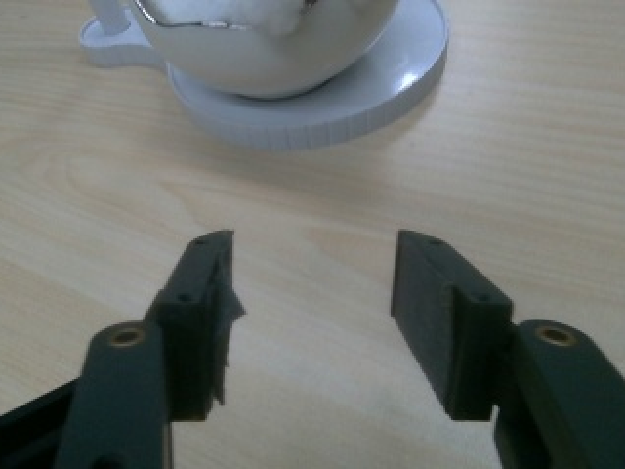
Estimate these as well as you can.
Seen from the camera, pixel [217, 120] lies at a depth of 0.223 meters.
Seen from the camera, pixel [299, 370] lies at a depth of 0.156 meters.
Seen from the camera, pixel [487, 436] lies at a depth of 0.139 meters.
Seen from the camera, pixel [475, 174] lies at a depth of 0.198 meters.
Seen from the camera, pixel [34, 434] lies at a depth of 0.058 meters.
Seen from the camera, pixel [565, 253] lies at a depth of 0.172 meters.
